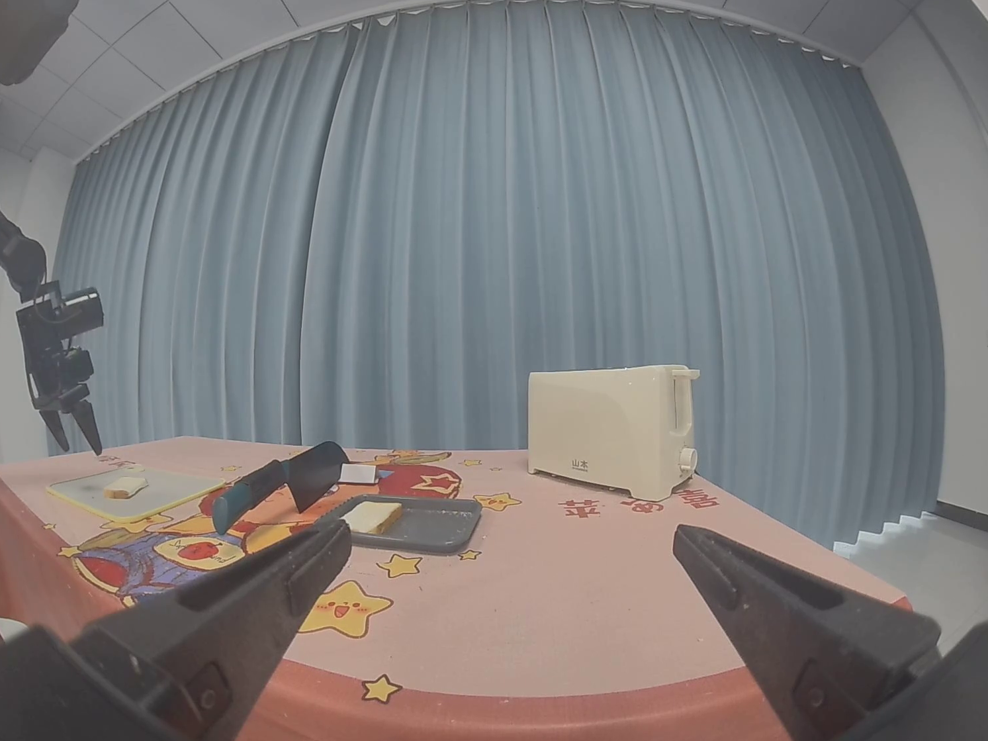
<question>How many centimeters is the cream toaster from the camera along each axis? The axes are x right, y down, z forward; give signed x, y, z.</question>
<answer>(11.7, 8.6, 41.9)</answer>
